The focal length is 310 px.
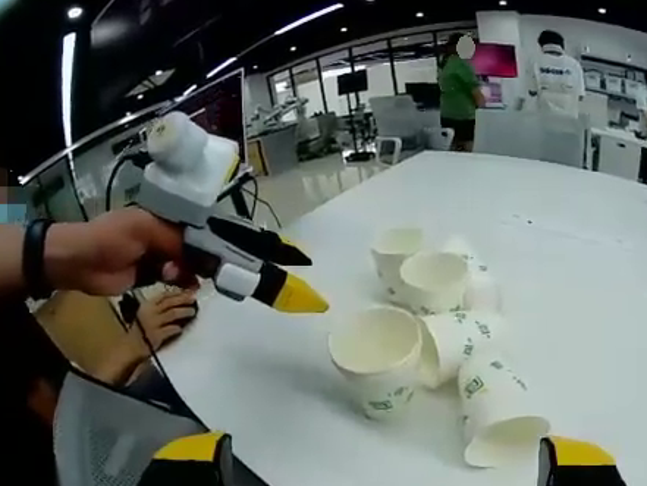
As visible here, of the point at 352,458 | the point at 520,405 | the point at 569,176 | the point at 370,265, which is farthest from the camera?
the point at 569,176

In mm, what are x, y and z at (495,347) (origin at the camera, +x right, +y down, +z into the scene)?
(156, 94, 239)

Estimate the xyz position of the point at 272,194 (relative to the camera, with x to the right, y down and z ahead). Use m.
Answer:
(-0.608, -0.569, 3.558)

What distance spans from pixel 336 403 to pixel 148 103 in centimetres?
597.4

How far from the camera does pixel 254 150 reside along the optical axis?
4.466m

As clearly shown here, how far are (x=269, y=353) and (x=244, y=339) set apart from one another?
54 mm

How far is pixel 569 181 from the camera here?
690 mm

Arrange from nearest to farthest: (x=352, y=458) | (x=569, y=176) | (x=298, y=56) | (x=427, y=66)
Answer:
(x=352, y=458)
(x=569, y=176)
(x=427, y=66)
(x=298, y=56)

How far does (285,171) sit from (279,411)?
4530 mm

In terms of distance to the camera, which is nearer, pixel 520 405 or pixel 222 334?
pixel 520 405

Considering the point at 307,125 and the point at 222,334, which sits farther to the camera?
the point at 307,125

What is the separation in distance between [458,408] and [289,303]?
0.601ft

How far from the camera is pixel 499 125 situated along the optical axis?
956mm

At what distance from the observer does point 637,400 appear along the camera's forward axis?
0.152m

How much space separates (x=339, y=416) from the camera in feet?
0.869

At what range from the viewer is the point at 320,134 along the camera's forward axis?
15.578 feet

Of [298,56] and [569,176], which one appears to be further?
[298,56]

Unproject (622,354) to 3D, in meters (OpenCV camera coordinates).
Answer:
(0.331, 0.115, 0.205)

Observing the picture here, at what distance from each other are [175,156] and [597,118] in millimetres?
3018

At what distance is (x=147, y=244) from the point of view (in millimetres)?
221

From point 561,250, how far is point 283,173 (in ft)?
13.895

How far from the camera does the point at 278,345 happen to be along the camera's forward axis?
0.378m

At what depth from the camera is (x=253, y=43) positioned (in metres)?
4.199
